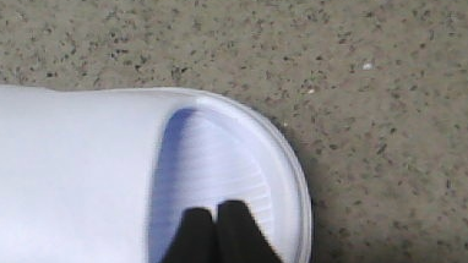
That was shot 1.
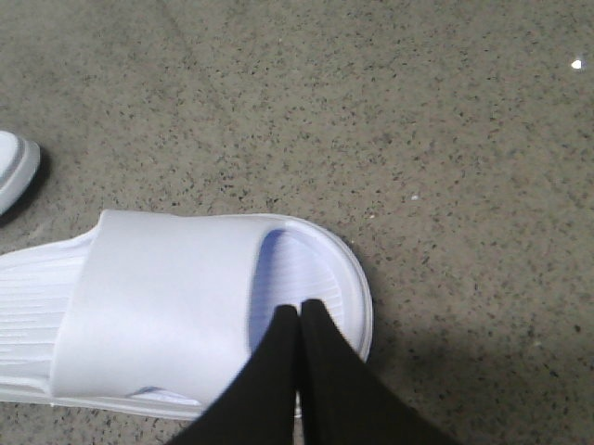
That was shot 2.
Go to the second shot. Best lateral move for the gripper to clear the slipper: right.
